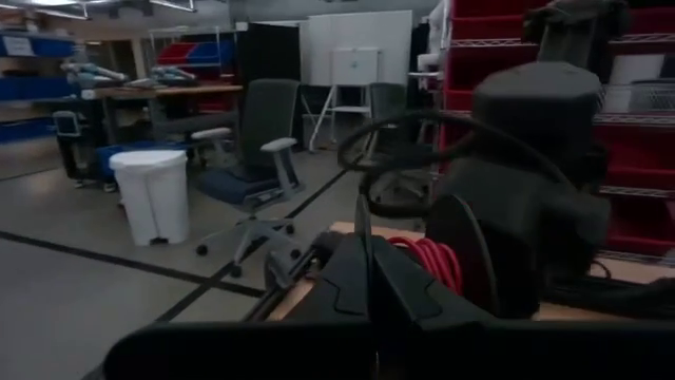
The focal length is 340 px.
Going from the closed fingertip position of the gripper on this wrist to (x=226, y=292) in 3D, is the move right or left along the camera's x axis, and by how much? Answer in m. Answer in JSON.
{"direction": "left", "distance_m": 0.617}

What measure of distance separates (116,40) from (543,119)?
6454mm

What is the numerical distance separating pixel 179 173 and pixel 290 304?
2.029 metres

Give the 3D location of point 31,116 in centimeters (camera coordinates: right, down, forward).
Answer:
(-386.9, -95.6, 422.9)

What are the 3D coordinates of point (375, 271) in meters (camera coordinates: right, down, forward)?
(0.009, 0.020, 0.085)

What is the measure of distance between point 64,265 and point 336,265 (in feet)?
8.780

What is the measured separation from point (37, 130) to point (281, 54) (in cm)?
326.3

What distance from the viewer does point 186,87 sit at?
327.3 centimetres

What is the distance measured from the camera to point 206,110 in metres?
3.677

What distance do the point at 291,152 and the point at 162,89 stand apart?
187.2cm

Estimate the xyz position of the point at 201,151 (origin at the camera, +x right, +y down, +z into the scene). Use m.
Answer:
(-1.578, -0.475, 3.899)

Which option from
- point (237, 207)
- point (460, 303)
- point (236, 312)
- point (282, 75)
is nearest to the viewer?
point (460, 303)

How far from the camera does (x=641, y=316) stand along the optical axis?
1.575ft

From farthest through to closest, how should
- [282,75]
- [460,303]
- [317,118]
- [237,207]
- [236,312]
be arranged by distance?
[317,118] → [282,75] → [237,207] → [236,312] → [460,303]

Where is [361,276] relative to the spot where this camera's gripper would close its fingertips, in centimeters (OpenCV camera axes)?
(-0.5, -0.1, -3.3)

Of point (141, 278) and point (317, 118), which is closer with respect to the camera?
point (141, 278)

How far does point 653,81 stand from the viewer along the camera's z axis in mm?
1705

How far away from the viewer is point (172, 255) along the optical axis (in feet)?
7.200

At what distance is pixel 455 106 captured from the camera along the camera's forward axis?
1.656 metres

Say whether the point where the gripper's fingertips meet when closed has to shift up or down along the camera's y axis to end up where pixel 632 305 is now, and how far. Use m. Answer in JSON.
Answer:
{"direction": "down", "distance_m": 0.142}

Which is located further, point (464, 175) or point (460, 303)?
point (464, 175)

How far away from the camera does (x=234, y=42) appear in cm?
456.5

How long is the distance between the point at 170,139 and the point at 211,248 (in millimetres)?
1494

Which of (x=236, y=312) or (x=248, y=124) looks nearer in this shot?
(x=236, y=312)

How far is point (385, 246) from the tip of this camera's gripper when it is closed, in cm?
1.5

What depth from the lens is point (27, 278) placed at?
1.963 m

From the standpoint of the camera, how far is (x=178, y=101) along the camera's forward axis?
137.95 inches
